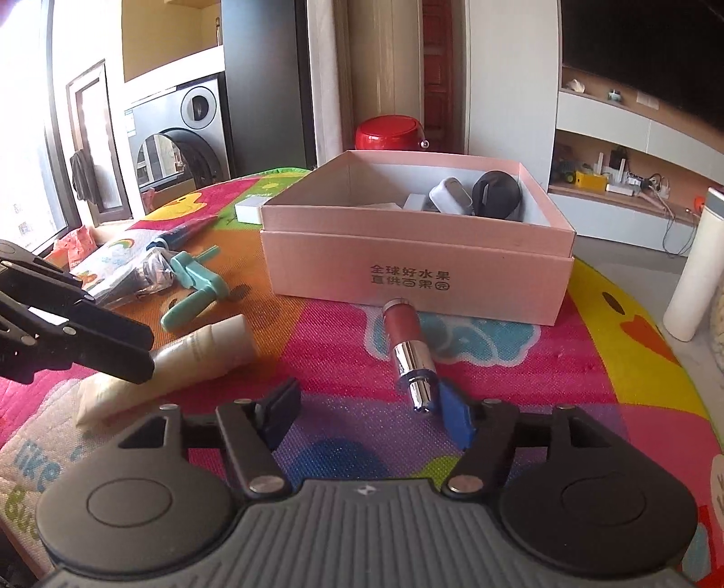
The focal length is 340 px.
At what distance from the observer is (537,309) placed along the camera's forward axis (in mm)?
199

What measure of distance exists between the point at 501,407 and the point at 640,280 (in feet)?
1.989

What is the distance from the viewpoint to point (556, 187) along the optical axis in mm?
1489

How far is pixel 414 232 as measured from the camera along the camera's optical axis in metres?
0.192

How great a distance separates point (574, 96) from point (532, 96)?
0.237m

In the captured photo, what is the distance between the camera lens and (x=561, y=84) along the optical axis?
1.197 m

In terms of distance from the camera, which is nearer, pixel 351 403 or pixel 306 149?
pixel 351 403

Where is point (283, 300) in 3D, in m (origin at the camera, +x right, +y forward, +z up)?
(-0.061, 0.241, 0.003)

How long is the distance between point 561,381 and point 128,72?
6.489 feet

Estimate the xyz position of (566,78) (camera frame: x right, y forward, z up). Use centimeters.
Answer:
(100.7, 118.9, 114.5)

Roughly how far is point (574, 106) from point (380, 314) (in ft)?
5.602

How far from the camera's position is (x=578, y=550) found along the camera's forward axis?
3.4cm

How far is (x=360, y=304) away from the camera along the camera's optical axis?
0.231 m

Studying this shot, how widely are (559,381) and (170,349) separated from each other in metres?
0.215

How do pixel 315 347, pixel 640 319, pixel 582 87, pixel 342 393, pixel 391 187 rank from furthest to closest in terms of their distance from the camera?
pixel 582 87, pixel 391 187, pixel 640 319, pixel 315 347, pixel 342 393

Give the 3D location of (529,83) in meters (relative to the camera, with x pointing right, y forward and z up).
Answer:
(0.764, 1.197, 1.041)

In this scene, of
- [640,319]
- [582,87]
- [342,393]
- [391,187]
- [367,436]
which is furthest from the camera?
[582,87]

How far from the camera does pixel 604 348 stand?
0.185m

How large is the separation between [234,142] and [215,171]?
0.152 meters

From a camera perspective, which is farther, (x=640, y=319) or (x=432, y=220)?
(x=640, y=319)

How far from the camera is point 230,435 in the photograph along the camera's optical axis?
7.4cm

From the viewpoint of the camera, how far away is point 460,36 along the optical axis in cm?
125.0

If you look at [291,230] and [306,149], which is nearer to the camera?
[291,230]
